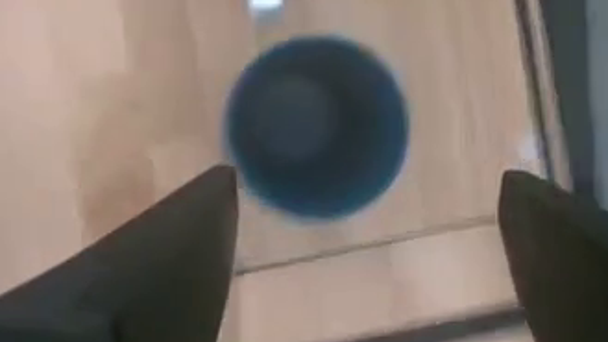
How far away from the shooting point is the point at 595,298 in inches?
3.07

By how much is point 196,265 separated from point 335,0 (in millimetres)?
286

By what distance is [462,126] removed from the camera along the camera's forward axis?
1.171ft

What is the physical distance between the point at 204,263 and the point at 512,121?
0.312 m

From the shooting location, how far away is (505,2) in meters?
0.352

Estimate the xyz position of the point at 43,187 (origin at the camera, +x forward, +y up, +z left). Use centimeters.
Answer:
(38.0, -1.0, 16.4)

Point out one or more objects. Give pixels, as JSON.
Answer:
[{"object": "dark blue cup", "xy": [316, 126]}]

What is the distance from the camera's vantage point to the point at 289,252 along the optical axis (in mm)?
355

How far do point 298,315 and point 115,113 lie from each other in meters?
0.179

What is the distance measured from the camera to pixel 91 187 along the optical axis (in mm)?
384

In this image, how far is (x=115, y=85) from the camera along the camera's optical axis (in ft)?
1.236

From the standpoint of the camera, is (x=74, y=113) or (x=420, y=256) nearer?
(x=74, y=113)

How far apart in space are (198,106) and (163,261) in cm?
32.2

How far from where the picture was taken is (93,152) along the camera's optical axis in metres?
0.381

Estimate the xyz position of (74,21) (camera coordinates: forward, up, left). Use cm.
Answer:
(36.8, 9.4, 14.4)

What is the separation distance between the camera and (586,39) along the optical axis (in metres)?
1.214

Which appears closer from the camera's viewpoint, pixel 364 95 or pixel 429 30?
pixel 364 95

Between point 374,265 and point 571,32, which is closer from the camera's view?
point 374,265
